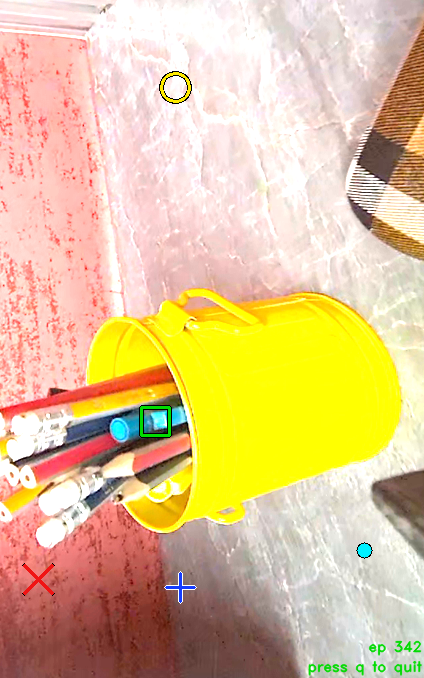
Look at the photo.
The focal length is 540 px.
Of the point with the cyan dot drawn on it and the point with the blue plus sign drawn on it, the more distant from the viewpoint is the point with the blue plus sign drawn on it.
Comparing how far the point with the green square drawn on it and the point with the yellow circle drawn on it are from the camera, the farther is the point with the yellow circle drawn on it.
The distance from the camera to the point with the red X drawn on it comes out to 19.0 inches.
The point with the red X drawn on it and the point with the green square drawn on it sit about 13.1 inches from each other.
